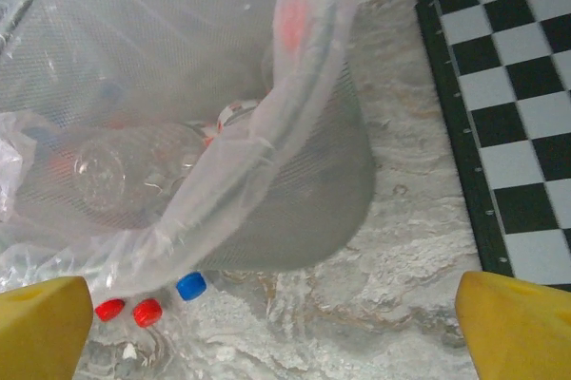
Would the red cap at <147, 313> have to move rightward in the picture to reach its centre?
1) no
2) yes
2
Would pushing the red cap at <147, 313> toward the gripper mean moving it leftward in the camera's view?
1) yes
2) no
2
